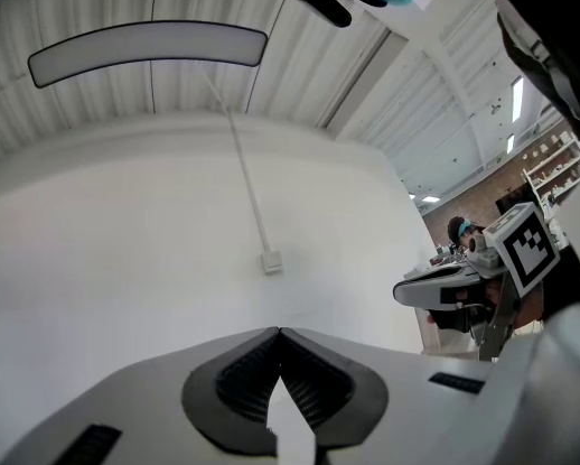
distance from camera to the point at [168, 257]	56.8cm
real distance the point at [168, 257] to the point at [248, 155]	73.9cm
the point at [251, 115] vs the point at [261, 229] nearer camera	the point at [261, 229]
